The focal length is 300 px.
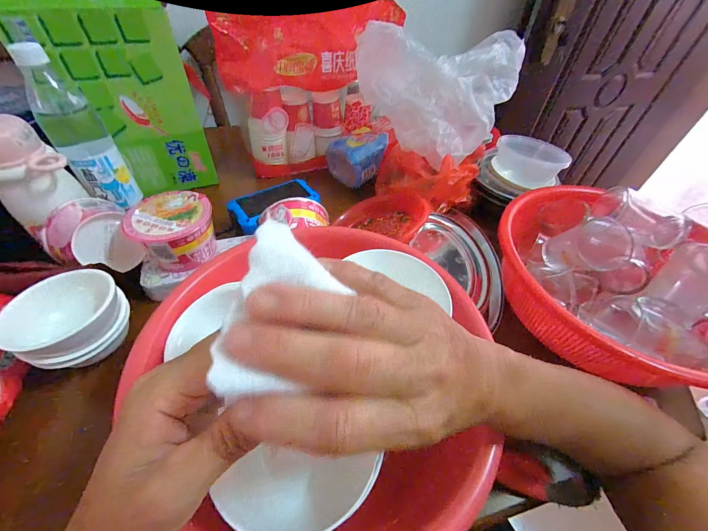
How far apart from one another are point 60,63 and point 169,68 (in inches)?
4.93

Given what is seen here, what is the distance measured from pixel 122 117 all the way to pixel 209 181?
0.154m

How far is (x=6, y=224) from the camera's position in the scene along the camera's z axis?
41.2 cm

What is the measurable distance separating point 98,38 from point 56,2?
0.044 m

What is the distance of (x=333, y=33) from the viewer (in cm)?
48.9

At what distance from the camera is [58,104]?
0.380m

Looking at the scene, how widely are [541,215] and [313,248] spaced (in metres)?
0.339

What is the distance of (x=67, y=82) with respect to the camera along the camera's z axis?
1.327ft

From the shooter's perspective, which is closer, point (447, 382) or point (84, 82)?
point (447, 382)

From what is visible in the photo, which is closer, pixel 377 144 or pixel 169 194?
pixel 169 194

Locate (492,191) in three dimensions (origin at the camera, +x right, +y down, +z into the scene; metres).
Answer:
(0.239, -0.128, 0.525)

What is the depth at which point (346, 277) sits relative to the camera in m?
0.150

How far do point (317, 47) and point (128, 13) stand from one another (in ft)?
0.836

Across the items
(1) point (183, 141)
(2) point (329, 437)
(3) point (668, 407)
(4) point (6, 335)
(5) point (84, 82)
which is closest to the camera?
(2) point (329, 437)

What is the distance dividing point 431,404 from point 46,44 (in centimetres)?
58.3

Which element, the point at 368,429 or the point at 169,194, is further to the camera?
the point at 169,194

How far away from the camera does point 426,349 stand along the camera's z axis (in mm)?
139

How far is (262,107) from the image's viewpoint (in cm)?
52.5

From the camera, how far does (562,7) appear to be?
31.06 inches

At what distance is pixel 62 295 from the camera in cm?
31.5

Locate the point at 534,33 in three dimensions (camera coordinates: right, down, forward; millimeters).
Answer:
(511, -655, 861)

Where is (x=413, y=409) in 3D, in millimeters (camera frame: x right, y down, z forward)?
(25, 60, 126)

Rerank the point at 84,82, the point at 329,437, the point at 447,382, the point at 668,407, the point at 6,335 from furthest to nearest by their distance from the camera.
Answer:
the point at 84,82 → the point at 668,407 → the point at 6,335 → the point at 447,382 → the point at 329,437
